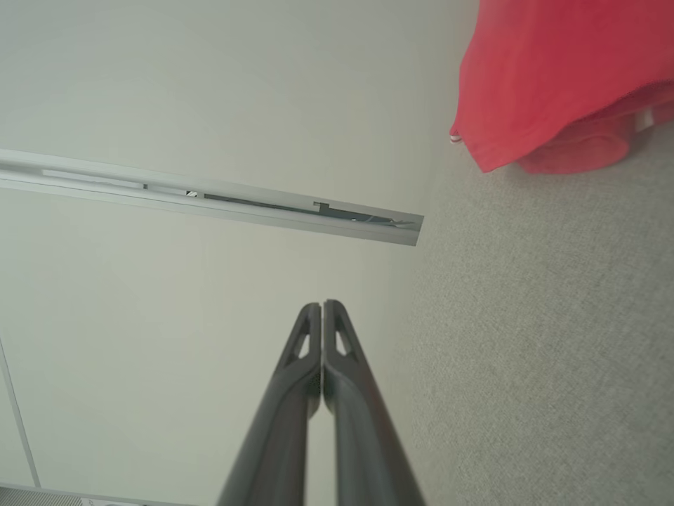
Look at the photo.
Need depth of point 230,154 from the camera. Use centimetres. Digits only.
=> 69.7
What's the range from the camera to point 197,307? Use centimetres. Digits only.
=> 77.6
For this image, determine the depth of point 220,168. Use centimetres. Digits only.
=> 70.3
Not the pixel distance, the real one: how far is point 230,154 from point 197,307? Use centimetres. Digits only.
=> 34.5
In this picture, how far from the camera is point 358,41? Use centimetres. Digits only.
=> 65.4
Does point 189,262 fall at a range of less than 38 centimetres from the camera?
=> No.
